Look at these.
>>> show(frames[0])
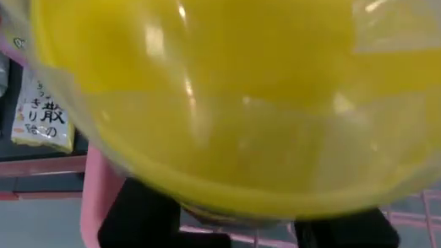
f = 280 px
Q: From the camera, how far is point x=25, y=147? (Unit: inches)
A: 17.7 inches.
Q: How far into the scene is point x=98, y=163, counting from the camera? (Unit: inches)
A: 5.7 inches.
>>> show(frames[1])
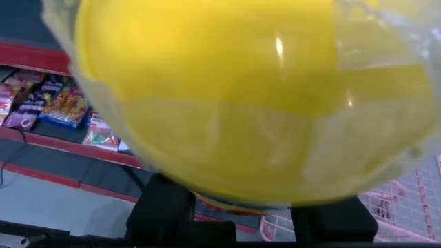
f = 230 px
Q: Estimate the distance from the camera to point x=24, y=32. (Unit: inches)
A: 15.7 inches.
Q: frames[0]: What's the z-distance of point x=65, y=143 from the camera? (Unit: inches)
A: 16.5 inches.
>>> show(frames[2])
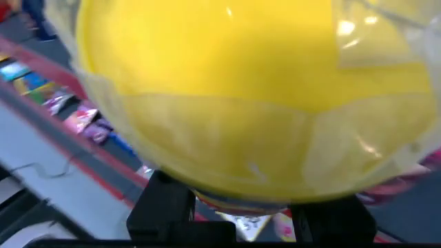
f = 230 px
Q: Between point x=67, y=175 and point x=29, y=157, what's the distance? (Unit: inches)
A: 10.9 inches.
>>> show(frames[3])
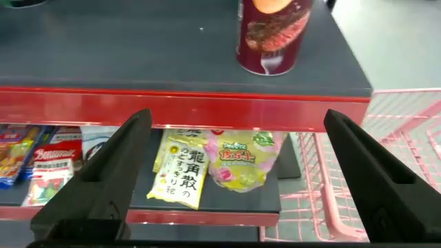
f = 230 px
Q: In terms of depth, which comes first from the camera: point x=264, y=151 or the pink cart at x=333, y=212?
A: The pink cart at x=333, y=212.
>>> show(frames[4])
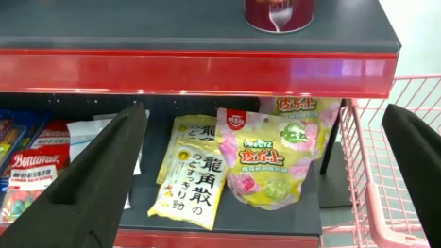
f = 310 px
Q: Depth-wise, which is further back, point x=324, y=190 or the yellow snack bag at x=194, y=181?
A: Point x=324, y=190.
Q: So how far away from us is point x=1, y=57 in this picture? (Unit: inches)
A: 11.6 inches.
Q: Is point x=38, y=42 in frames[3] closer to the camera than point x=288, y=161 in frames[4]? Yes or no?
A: Yes.
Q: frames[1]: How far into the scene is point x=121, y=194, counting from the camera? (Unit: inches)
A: 42.9 inches.
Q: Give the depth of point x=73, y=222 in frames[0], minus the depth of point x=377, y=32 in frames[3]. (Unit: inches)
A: -44.0 inches.
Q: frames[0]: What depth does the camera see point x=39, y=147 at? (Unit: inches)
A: 17.3 inches.
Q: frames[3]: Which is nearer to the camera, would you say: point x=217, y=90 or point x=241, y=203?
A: Point x=217, y=90.
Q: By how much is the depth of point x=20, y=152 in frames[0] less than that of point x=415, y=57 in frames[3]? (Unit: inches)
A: 56.1 inches.
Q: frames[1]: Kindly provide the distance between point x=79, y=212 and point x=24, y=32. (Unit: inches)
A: 38.7 inches.
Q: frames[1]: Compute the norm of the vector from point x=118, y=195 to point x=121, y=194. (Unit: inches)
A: 0.8 inches.
